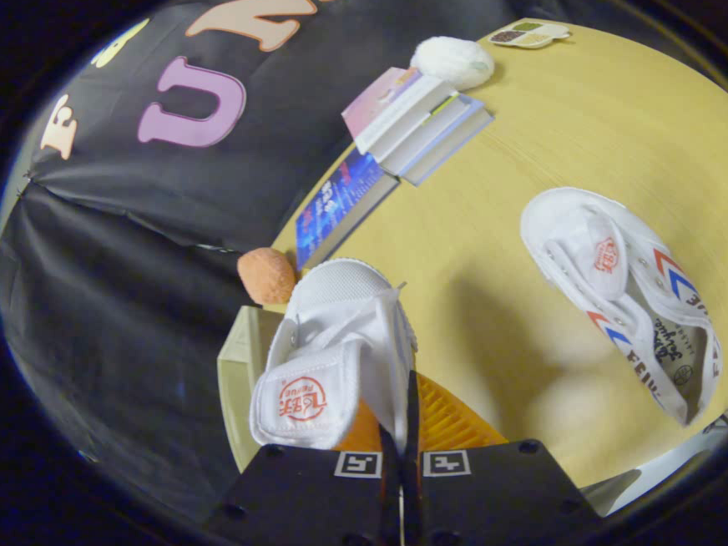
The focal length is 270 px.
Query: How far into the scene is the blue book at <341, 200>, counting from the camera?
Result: ~48.2 centimetres
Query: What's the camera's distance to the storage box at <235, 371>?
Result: ~38.8 centimetres
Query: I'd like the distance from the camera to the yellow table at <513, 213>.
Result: ~25.1 centimetres
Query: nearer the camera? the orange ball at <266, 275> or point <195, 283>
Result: the orange ball at <266, 275>
